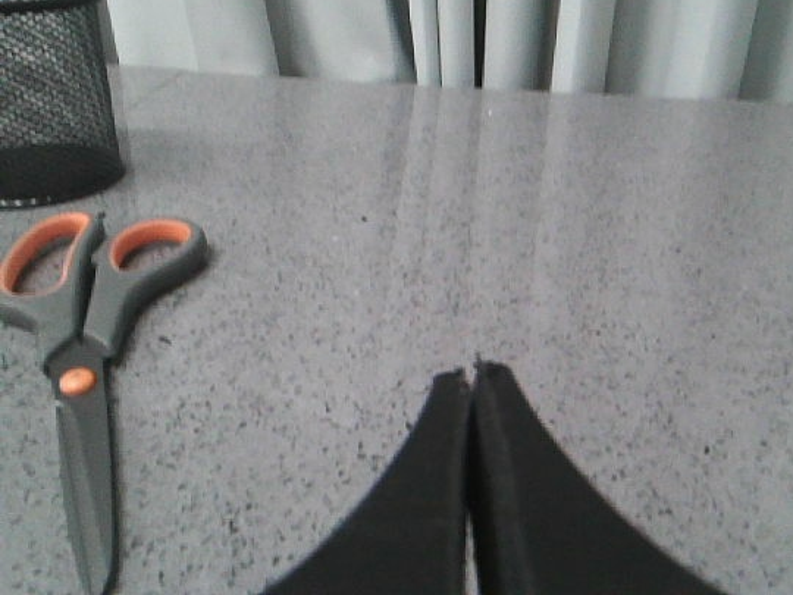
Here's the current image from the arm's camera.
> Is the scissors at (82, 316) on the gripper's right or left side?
Left
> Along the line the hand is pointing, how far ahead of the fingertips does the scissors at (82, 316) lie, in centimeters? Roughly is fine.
14 cm
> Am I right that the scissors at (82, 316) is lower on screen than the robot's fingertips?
No
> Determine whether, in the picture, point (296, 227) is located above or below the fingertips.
Above
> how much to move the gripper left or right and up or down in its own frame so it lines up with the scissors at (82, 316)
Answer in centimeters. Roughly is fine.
14 cm left, then 5 cm down
